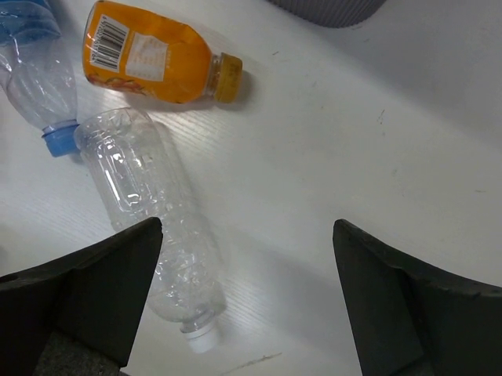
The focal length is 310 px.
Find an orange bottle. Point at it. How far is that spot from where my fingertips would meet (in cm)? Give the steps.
Where the fingertips would meet: at (245, 225), depth ≈ 14.9 cm
Orange bottle: at (145, 55), depth ≈ 22.3 cm
Ahead = object depth − fingertip depth = 22.3 − 14.9 = 7.4 cm
Right of the fingertips ≈ -7.6 cm
Down from the fingertips ≈ -11.5 cm
Distance = √(ahead² + right² + down²) = √(7.4² + (-7.6)² + (-11.5)²) = 15.6 cm
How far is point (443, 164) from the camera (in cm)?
29.4
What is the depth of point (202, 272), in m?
0.295
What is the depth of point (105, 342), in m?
0.095
